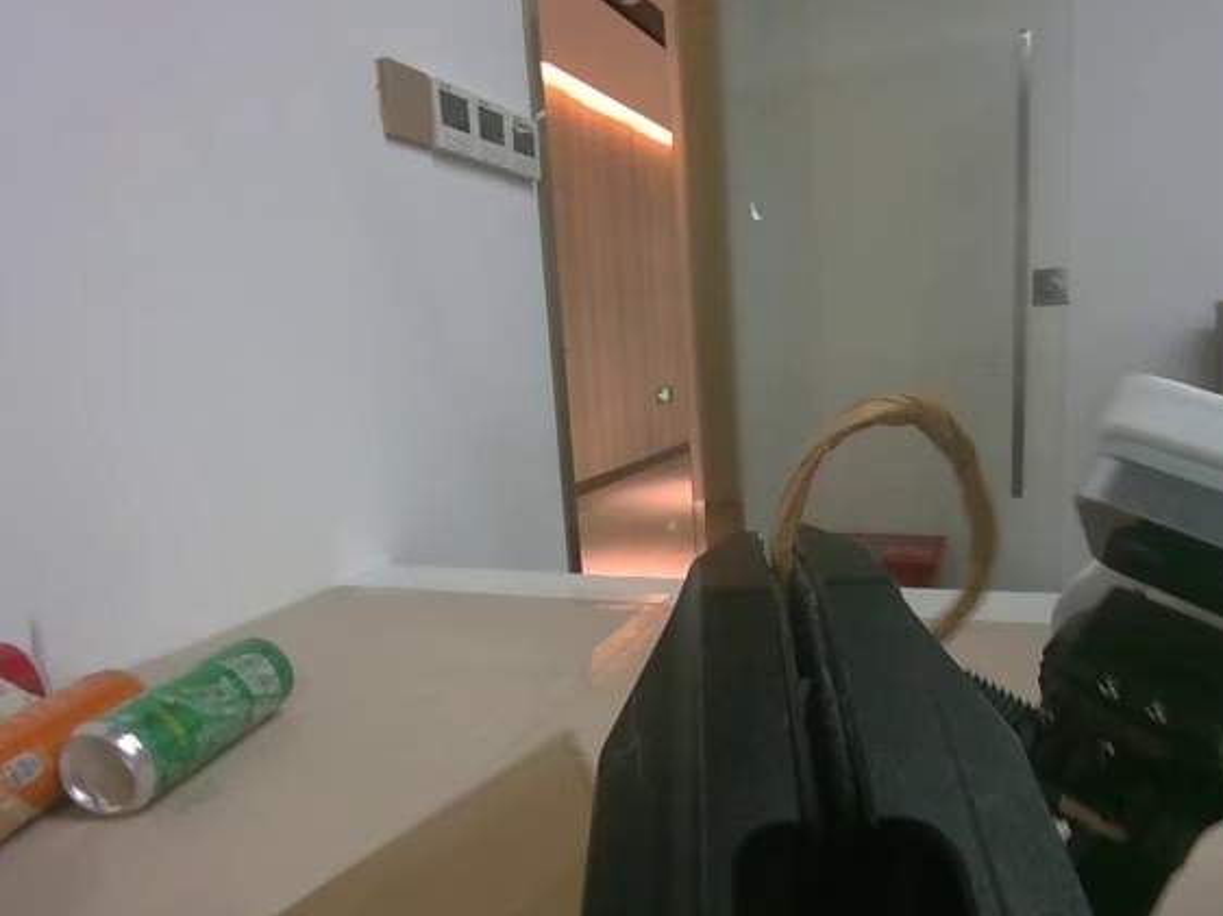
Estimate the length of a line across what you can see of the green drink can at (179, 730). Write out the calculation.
Real size ≈ 5.5 cm
Opposite edges: (155, 685), (199, 765)
Size in the image = √((199 - 155)² + (765 - 685)²) = 91 px
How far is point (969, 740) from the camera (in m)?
0.062
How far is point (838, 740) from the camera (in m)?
0.063
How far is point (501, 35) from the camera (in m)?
1.197
